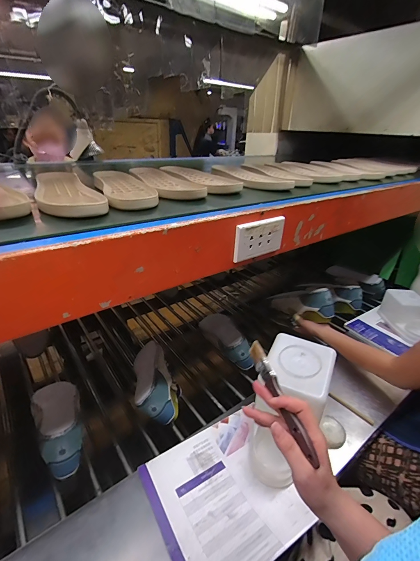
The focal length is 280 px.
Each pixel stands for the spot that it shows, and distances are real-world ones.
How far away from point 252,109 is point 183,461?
149.3 cm

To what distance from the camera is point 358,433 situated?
661 mm

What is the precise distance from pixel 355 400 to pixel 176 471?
0.467m

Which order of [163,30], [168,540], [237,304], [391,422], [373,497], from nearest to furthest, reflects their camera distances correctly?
[168,540], [373,497], [391,422], [163,30], [237,304]

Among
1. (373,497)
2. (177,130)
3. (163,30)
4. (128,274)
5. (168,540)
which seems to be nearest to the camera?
(128,274)

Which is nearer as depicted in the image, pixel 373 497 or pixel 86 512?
pixel 86 512

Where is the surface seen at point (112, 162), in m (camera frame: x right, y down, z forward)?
(-0.397, -0.477, 1.154)

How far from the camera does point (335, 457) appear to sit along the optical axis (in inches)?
25.78

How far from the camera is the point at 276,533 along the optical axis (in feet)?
1.532

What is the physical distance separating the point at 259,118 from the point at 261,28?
447mm

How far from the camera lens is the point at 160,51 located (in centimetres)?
112.2

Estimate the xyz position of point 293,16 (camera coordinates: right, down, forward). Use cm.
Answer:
(36.1, -114.6, 123.7)

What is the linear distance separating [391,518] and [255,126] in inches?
60.20

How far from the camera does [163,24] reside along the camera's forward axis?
41.23 inches

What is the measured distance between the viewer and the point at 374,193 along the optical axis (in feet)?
2.527

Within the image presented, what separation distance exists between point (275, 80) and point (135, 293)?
1.362 m

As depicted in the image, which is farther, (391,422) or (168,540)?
(391,422)

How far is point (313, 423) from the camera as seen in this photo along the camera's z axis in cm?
35.8

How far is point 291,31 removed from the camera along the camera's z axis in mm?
1277

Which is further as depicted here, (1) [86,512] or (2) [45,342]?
(2) [45,342]

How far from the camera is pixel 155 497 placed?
1.685 ft

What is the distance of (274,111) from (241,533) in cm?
156.9

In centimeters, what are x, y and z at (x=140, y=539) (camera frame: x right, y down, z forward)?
(-11.3, 42.1, 46.2)
